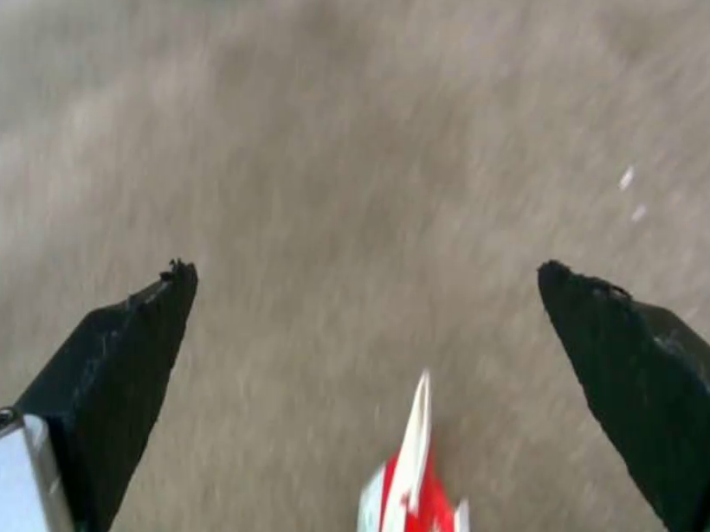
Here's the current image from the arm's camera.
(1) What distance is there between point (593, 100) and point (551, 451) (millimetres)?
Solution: ~287 millimetres
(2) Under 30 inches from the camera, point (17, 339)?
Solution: yep
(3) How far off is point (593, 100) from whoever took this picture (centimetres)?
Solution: 45.6 centimetres.
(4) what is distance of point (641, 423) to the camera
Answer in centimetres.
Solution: 9.0 centimetres, roughly.
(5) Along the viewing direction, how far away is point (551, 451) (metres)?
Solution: I'd say 0.329 metres.
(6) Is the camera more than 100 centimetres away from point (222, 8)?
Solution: nope
